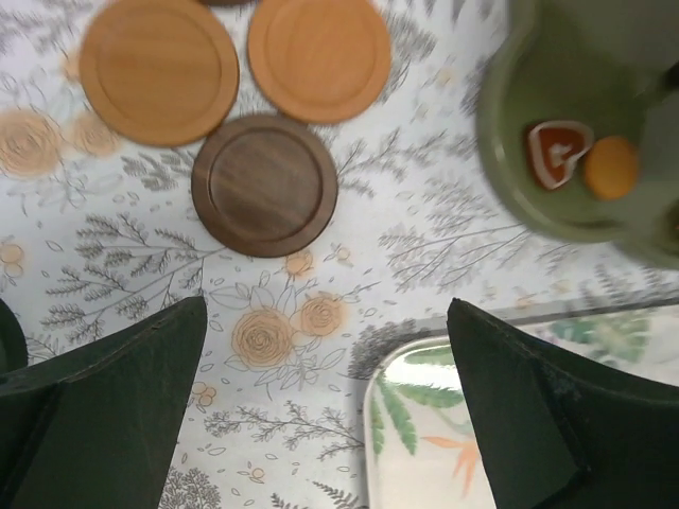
Q: Tell me the sideways offset of the heart biscuit at pixel 557,152 relative to the end effector.
(a) 153 millimeters left
(b) 153 millimeters right
A: b
Q: What forward distance along the gripper's pointing direction separates the fingertips from the heart biscuit at pixel 557,152?
(a) 153 millimeters
(b) 229 millimeters
A: a
